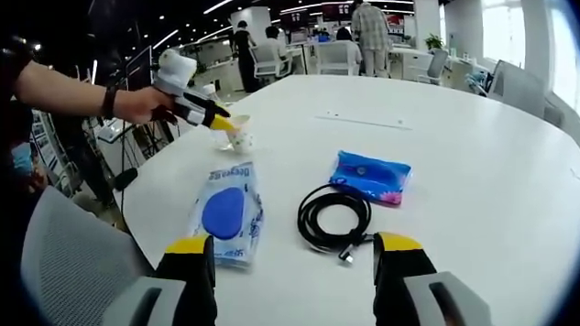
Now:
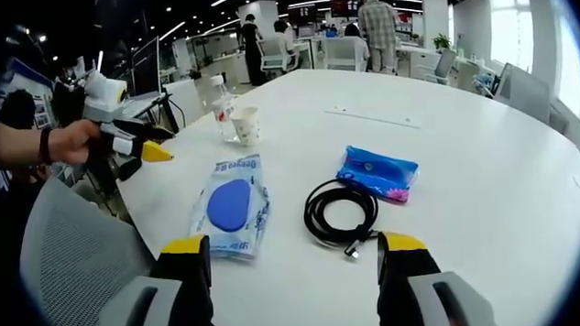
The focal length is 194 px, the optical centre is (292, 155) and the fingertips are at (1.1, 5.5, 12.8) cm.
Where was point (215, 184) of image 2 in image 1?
[210, 192]
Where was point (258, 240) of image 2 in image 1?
[253, 247]
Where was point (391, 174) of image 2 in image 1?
[384, 177]
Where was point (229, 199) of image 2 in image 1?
[223, 207]
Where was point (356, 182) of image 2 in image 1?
[349, 187]
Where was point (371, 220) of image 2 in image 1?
[364, 224]
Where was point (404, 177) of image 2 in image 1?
[397, 179]
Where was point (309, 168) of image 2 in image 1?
[302, 174]
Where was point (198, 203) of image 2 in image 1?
[193, 212]
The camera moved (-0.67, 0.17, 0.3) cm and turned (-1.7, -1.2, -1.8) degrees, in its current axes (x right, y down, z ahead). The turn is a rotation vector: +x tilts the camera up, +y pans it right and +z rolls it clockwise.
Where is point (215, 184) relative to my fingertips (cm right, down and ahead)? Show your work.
In image 1: (210, 192)
Lens distortion: small
With the camera's turn undone = (210, 192) rotated by (1.7, 1.2, 1.8) degrees = (214, 183)
Parallax in x = 214 - 215 = -1 px, too small to triangulate
Depth: about 34.1 cm
Right of the camera: about -14.3 cm
Down from the camera: about 5.4 cm
From the fingertips = (right, down, depth) - fingertips = (-14.3, 5.4, 34.1) - (1.1, 5.5, 12.8) = (-15.4, -0.1, 21.3) cm
Is that point where the fingertips would close? no
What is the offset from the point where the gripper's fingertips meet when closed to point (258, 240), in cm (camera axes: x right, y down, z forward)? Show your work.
In image 1: (253, 247)
Lens distortion: small
With the camera's turn undone = (253, 247) rotated by (1.7, 1.2, 1.8) degrees = (255, 239)
Parallax in x = 255 - 258 = -3 px, too small to triangulate
Depth: about 24.6 cm
Right of the camera: about -4.6 cm
Down from the camera: about 11.8 cm
From the fingertips = (right, down, depth) - fingertips = (-4.6, 11.8, 24.6) - (1.1, 5.5, 12.8) = (-5.7, 6.3, 11.8) cm
Is that point where the fingertips would close? no
